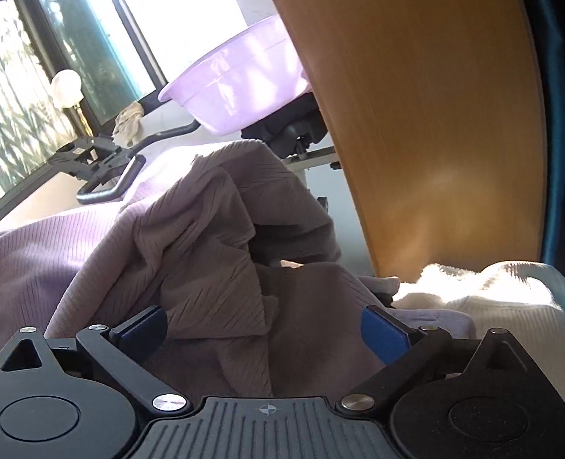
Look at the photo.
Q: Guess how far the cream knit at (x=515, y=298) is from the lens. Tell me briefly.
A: 29.6 cm.
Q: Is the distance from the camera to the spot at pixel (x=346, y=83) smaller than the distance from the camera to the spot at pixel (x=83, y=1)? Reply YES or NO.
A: YES
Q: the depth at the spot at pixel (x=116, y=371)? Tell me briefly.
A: Around 6.4 cm.
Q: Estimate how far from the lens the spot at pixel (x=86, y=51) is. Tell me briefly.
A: 127.5 cm.
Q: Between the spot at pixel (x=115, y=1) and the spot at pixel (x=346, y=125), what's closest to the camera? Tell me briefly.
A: Looks like the spot at pixel (x=346, y=125).
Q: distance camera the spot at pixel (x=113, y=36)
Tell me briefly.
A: 118.9 cm, roughly.
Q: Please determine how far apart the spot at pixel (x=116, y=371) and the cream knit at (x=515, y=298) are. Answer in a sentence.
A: I'd say 39.2 cm.
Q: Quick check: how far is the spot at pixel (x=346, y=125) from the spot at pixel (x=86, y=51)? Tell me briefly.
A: approx 162.6 cm
